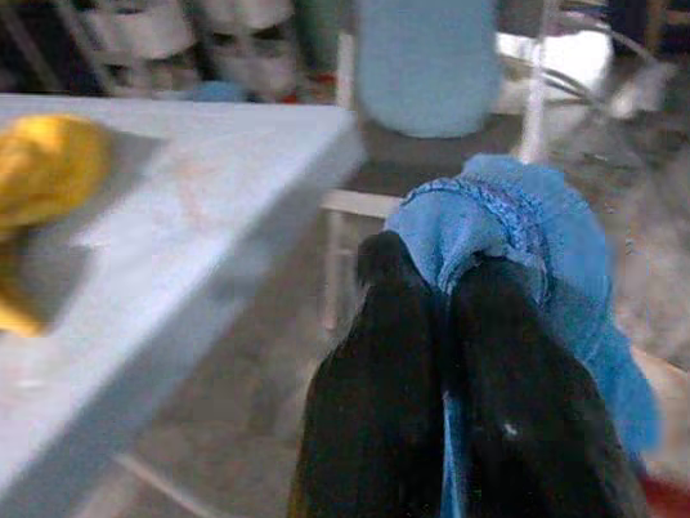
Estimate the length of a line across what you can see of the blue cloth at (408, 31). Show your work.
Actual span ≈ 24.8 cm
Opposite edges: (357, 31), (494, 31)
Span in pixels = 494 - 357 = 137 px
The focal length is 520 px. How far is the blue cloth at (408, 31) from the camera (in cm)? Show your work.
Distance = focal length · actual span / span in pixels = 520 · 24.8 / 137 = 94.1 cm
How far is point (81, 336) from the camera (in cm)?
28.7
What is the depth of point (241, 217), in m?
0.35
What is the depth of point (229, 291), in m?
0.34
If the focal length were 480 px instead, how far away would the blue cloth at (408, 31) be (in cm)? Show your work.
Distance = focal length · actual span / span in pixels = 480 · 24.8 / 137 = 86.9 cm
